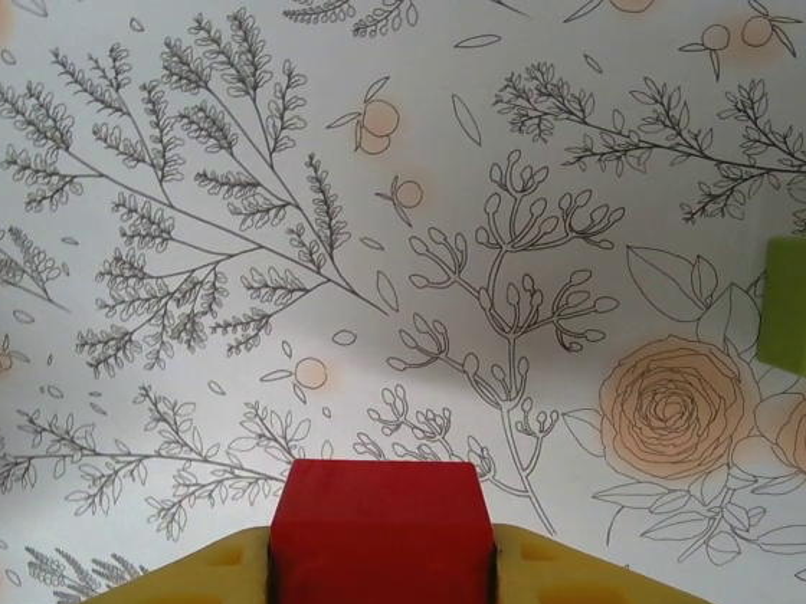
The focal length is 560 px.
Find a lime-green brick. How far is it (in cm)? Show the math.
Position in the image: (795, 309)
Edge pixels: (793, 238), (793, 371)
Size in the image = 371 - 238 = 133 px
Physical size ≈ 3.1 cm
Depth = focal length * physical size / size in the image = 560 * 3.1 / 133 = 13.1 cm
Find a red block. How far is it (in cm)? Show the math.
Position in the image: (379, 545)
Edge pixels: (271, 575), (490, 575)
Size in the image = 490 - 271 = 219 px
Physical size ≈ 3.1 cm
Depth = focal length * physical size / size in the image = 560 * 3.1 / 219 = 7.9 cm
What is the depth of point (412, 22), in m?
0.139
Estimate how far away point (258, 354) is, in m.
0.157
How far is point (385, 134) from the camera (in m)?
0.144
